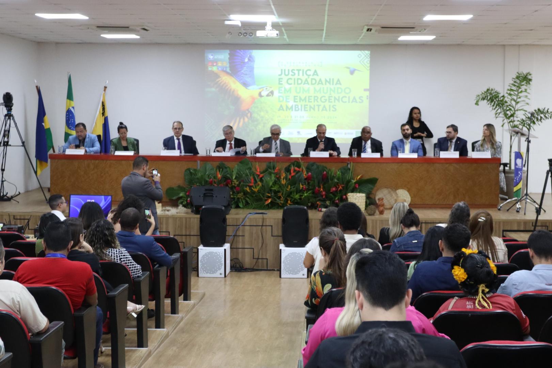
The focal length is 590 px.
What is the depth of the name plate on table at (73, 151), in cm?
835.2
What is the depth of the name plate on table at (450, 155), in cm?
817.2
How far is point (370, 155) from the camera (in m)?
8.18
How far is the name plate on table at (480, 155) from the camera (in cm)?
816.4
